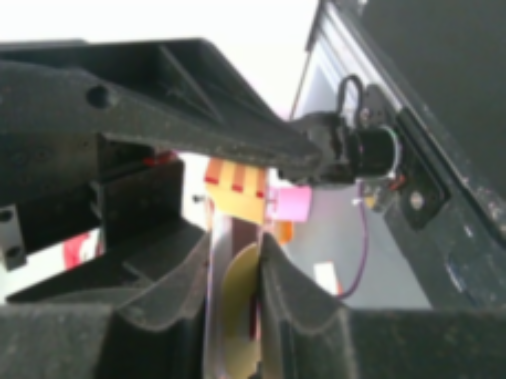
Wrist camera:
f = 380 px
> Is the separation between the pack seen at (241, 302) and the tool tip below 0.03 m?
No
